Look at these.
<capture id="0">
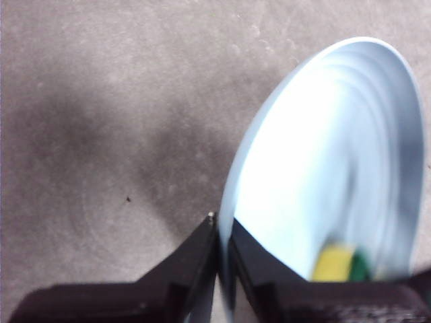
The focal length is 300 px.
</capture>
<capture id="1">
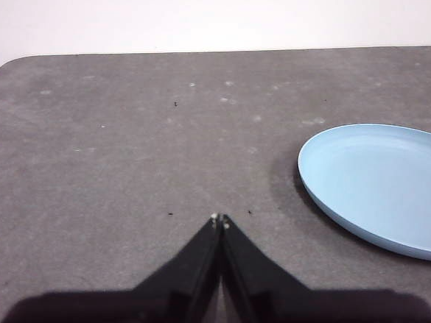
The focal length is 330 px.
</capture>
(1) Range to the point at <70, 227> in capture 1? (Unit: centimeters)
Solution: Roughly 29.3 centimetres from the viewpoint.
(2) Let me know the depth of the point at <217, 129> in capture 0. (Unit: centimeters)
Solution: 28.4 centimetres or so.
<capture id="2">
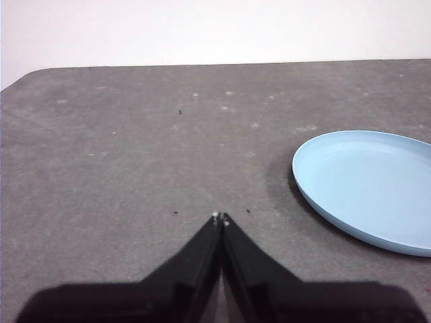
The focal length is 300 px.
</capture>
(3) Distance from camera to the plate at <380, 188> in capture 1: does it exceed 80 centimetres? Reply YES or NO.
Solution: NO
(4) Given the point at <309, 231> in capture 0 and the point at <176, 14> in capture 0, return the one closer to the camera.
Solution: That's the point at <309, 231> in capture 0.
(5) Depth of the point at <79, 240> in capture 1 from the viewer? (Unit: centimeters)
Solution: Its depth is about 28.0 centimetres.
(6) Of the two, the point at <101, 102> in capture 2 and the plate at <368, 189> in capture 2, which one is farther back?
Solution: The point at <101, 102> in capture 2 is the farther one.
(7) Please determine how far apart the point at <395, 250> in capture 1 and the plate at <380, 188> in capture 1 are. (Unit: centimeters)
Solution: Approximately 9.2 centimetres.
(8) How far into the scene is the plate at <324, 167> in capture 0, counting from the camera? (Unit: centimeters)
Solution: Somewhere near 18.5 centimetres.
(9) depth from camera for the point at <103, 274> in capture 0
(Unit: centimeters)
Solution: Roughly 22.0 centimetres from the viewpoint.
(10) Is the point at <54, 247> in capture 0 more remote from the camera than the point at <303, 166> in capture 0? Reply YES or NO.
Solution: YES
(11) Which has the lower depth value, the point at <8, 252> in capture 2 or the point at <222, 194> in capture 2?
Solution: The nearer one is the point at <8, 252> in capture 2.
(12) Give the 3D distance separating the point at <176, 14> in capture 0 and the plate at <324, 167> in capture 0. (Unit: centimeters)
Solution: Roughly 22.2 centimetres.
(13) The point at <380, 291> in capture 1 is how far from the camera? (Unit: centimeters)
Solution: About 5.8 centimetres from the camera.
